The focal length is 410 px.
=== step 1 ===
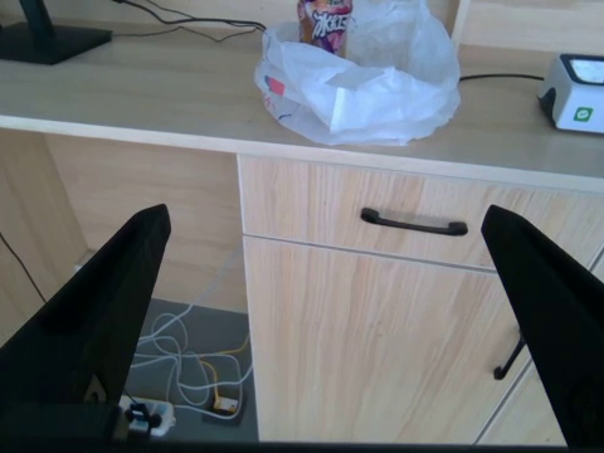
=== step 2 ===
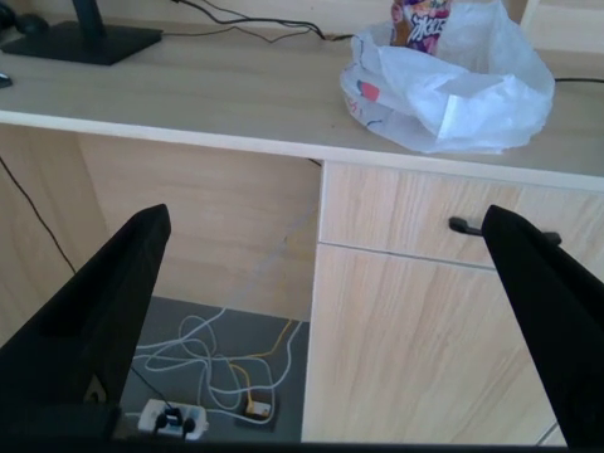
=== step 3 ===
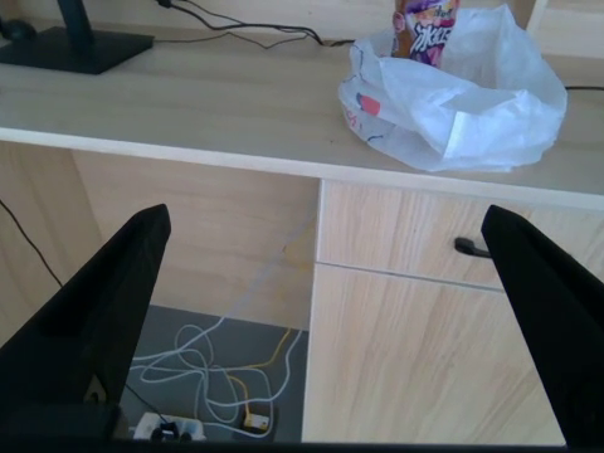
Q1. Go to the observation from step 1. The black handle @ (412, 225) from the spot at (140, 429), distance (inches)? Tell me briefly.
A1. I'd say 36.9 inches.

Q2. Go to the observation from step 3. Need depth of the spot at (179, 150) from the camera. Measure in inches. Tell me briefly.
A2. Looks like 16.7 inches.

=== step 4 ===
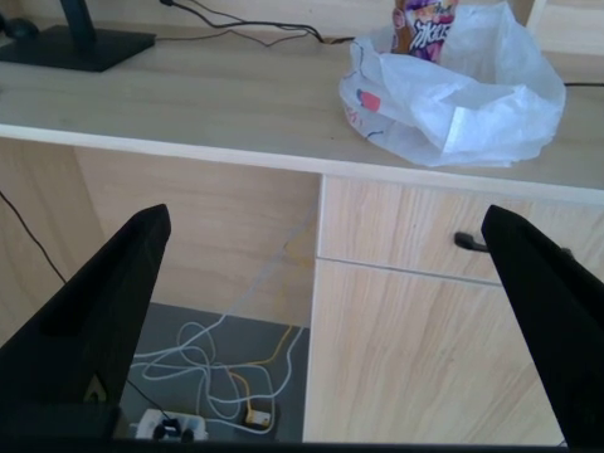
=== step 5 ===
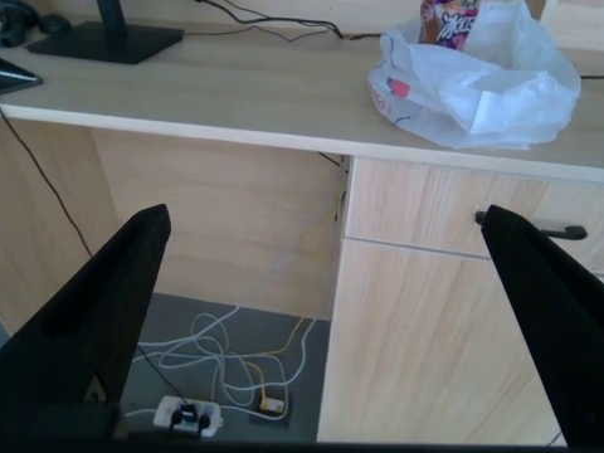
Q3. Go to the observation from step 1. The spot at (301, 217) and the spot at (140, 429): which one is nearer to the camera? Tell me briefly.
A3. The spot at (301, 217) sits closer.

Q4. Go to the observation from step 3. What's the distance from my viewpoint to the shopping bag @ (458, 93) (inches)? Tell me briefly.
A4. 13.4 inches or so.

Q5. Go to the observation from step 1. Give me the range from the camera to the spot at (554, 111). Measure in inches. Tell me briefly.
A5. It's roughly 19.1 inches from the lens.

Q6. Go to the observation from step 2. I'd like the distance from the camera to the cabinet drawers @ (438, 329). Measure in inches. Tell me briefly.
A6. 22.5 inches, roughly.

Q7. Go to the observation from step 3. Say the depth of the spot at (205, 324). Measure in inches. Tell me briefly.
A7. 49.5 inches, roughly.

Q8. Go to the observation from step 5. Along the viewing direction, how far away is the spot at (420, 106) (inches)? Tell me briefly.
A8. Close to 17.1 inches.

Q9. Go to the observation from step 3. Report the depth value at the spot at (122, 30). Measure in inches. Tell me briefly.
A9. Maybe 29.9 inches.

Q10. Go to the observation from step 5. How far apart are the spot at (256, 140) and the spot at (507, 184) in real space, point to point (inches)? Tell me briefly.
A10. Looks like 10.8 inches.

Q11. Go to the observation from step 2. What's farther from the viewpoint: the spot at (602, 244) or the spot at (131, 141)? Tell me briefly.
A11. The spot at (131, 141) is further away.

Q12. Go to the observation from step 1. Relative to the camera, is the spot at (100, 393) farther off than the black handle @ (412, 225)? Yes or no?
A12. No.

